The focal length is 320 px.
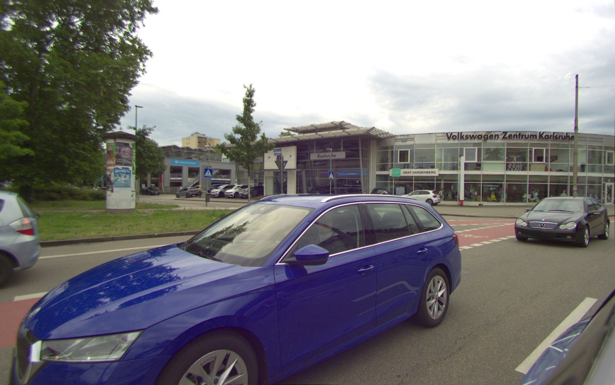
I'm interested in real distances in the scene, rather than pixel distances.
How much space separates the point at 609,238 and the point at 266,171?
35200mm

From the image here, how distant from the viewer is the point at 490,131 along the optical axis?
104ft

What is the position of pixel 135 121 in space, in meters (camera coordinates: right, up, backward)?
(-15.27, 5.87, -28.88)

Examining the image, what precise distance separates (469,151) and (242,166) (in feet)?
98.0

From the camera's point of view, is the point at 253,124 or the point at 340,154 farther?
the point at 340,154

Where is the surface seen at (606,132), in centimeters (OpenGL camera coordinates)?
(3106, 549, -3259)

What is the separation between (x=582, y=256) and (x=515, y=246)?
1466 mm

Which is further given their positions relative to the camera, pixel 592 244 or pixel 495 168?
pixel 495 168

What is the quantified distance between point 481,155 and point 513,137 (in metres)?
4.20

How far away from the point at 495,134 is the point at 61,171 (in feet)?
123

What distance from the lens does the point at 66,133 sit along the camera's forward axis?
25.9m

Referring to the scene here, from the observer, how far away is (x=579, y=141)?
30677mm

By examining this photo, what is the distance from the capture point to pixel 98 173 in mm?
22456

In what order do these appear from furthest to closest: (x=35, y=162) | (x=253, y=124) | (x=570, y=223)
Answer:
(x=35, y=162) → (x=253, y=124) → (x=570, y=223)

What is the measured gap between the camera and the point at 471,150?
119 ft

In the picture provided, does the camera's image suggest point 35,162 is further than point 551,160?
No

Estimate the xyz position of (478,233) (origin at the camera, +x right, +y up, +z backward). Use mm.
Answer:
(6429, -1576, -11666)

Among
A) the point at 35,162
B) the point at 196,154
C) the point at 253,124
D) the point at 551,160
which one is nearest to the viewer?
the point at 253,124

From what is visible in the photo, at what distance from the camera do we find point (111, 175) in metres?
16.6

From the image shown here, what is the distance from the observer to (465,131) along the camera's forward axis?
106 ft

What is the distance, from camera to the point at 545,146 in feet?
104

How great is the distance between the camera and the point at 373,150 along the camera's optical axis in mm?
36898

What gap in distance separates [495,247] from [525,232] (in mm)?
1739
